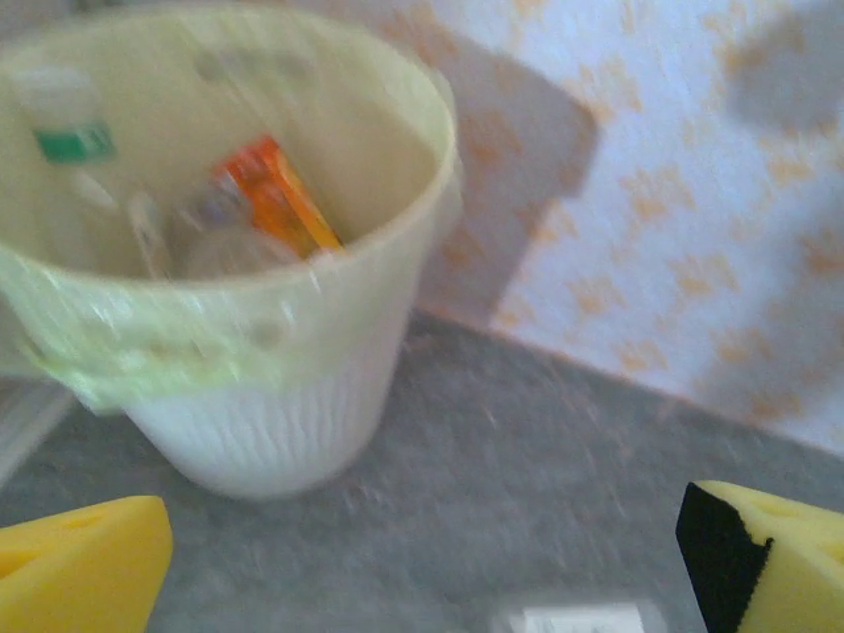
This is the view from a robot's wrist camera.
1. Which side of the orange-label bottle at (277, 198) is the midpoint between the green-label bottle at (71, 139) and the orange-label bottle at (277, 198), left or right?
left
2. Using column numbers that increase to the right, is the column of the orange-label bottle at (277, 198) the bigger number compared with the green-label bottle at (71, 139)?
yes
